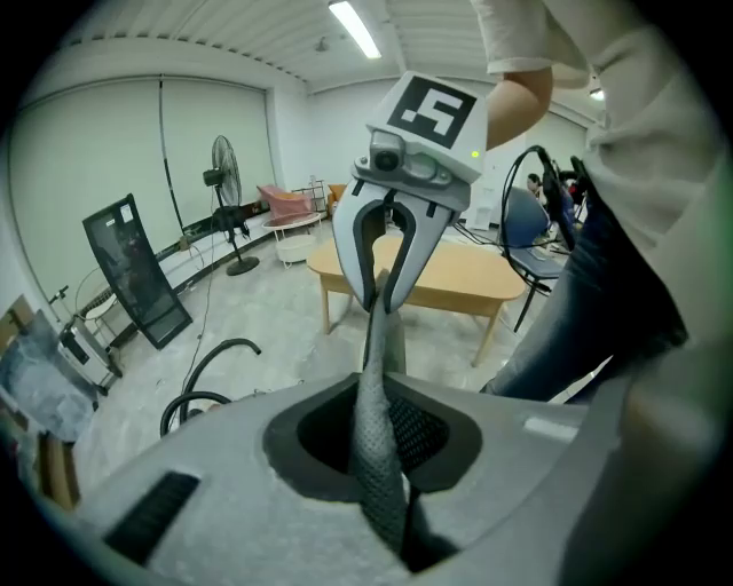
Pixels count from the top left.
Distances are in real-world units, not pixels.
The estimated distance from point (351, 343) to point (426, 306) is 0.49 meters.
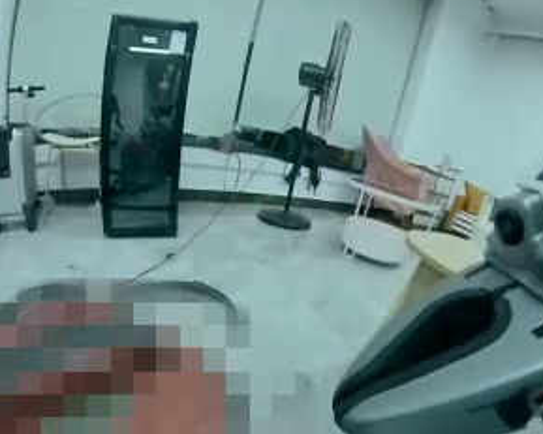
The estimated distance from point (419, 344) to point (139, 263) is 1.29 meters.
